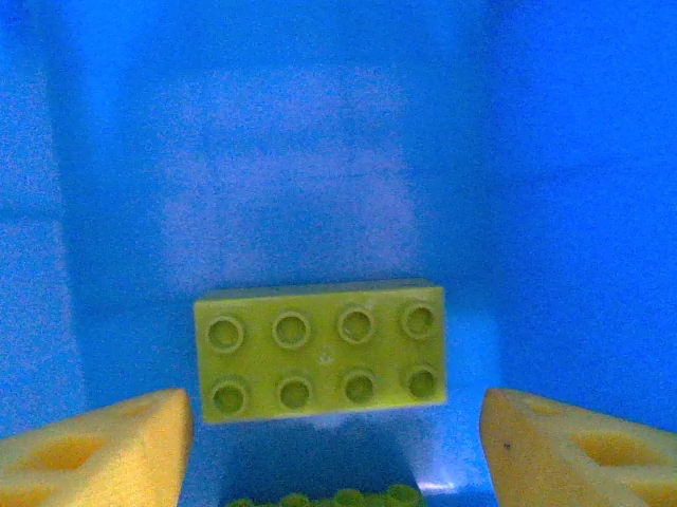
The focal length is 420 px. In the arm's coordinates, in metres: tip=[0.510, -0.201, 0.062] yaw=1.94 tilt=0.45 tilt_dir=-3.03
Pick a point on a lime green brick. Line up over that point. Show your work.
Lime green brick: pixel (358, 345)
Spot straight below the gripper: (329, 391)
Offset right in the image ≈ 0.007 m
Offset up in the image ≈ 0.011 m
Image right, in the arm's axes = (cos(yaw), sin(yaw)) = (cos(1.94), sin(1.94)) = (-0.361, 0.933)
Image up, in the arm's axes = (-sin(yaw), cos(yaw)) = (-0.933, -0.361)
Move = offset right × image right + offset up × image up = 0.007 × (-0.361, 0.933) + 0.011 × (-0.933, -0.361) = (-0.013, 0.003) m
New position = tip + move = (0.510, -0.201) + (-0.013, 0.003) = (0.497, -0.198) m
Distance to move = √((-0.013)² + 0.003²) = 0.013 m
Lined up already (within 0.02 m)? 0.013 < 0.02, so yes
